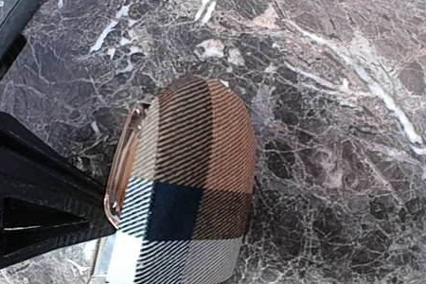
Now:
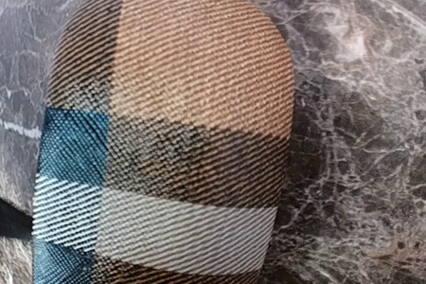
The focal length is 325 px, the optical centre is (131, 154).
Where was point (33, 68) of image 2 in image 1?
[36, 107]
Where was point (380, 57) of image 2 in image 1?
[349, 189]
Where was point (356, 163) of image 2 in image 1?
[322, 249]
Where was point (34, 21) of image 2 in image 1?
[39, 58]
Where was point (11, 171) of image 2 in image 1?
out of view
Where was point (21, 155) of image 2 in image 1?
hidden
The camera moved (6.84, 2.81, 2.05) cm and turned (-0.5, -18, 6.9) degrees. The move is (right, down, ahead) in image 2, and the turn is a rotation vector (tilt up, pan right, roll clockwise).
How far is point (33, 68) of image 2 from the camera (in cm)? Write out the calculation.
In image 1: (36, 107)
Lens distortion: too large to triangulate
Depth by eye ≈ 21.2 cm
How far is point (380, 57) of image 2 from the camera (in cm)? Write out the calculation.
In image 1: (349, 189)
Lens distortion: too large to triangulate
Depth by eye ≈ 7.0 cm
